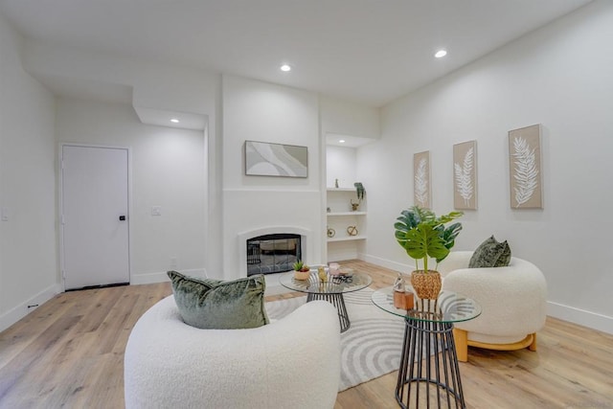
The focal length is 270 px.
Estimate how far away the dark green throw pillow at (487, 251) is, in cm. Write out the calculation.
Endpoints: (471, 256), (511, 256)
True span ≈ 33.8 cm
Span in pixels = 511 - 471 = 40 px
Depth = focal length * true span / span in pixels = 270 * 33.8 / 40 = 228.2 cm
